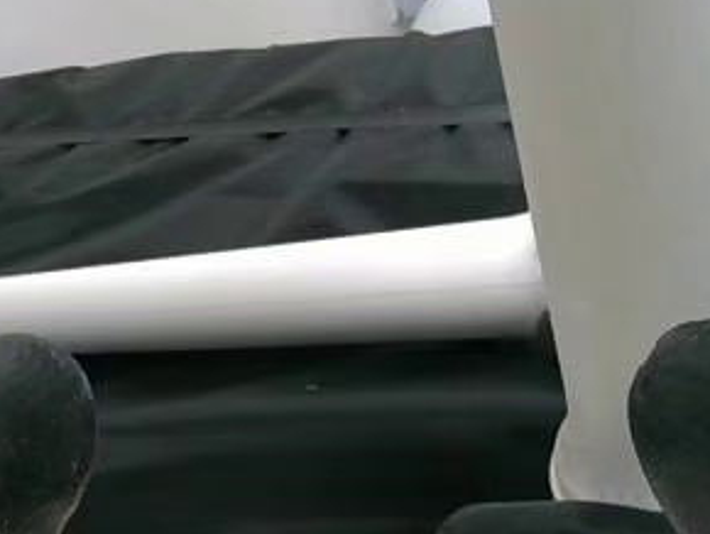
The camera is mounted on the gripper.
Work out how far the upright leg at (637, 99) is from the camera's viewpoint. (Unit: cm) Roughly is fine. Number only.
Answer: 14
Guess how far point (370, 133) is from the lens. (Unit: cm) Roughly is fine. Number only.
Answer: 45
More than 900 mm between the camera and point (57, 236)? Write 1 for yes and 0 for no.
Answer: 0
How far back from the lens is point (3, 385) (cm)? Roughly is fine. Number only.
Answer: 8
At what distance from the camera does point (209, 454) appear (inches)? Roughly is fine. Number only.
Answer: 11
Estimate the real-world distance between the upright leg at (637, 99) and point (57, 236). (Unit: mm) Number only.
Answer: 305
